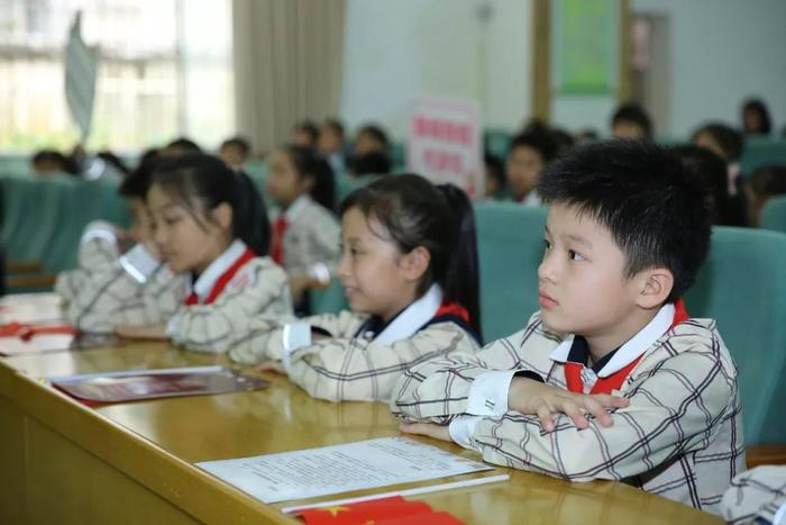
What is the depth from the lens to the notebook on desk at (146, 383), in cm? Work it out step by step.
Edge pixels: (61, 391), (257, 377)
Physical size across the line of sight ≈ 31.0 cm
Apparent size = √((257 - 61)² + (391 - 377)²) = 196 px
Focal length ≈ 1560 px
Distance from the camera = focal length · physical size / apparent size = 1560 · 31.0 / 196 = 246.7 cm
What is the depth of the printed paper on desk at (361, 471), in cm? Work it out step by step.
Edge pixels: (198, 463), (488, 469)
Physical size across the line of sight ≈ 35.5 cm
Apparent size = √((488 - 198)² + (469 - 463)²) = 290 px
Distance from the camera = focal length · physical size / apparent size = 1560 · 35.5 / 290 = 191.0 cm
